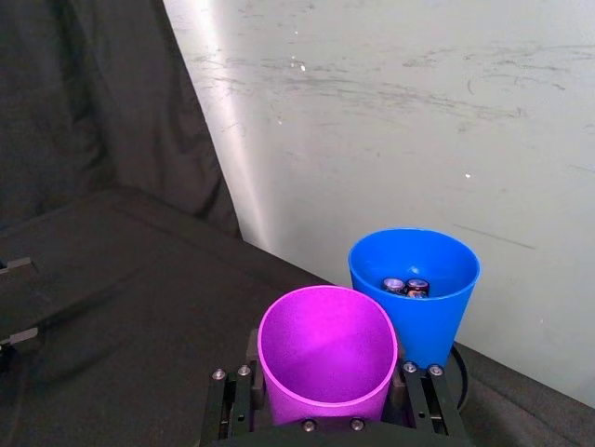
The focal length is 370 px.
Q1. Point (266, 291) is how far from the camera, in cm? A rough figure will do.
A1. Maybe 44 cm.

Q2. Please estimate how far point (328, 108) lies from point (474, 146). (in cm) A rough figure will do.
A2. Somewhere around 27 cm.

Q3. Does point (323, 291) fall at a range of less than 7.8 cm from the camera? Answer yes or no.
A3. no

